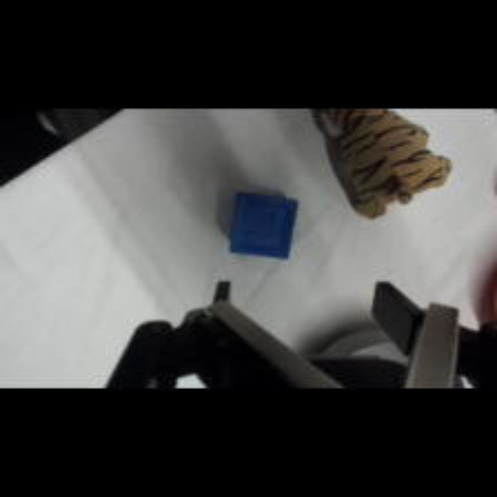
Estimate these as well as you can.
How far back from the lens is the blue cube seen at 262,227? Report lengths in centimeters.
I'd say 24.7cm.
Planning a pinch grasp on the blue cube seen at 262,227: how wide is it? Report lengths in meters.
Around 0.057m across.
